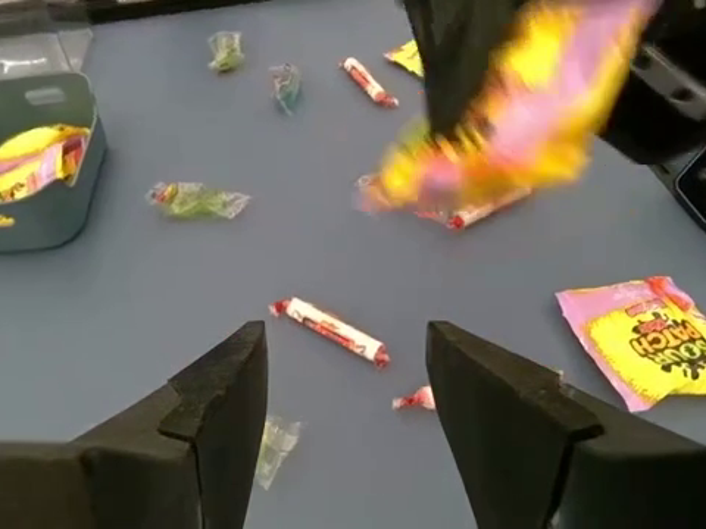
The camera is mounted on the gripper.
Query: How far are the pincers' tips from the pink-white stick located at [330, 331] in inches?
Result: 7.0
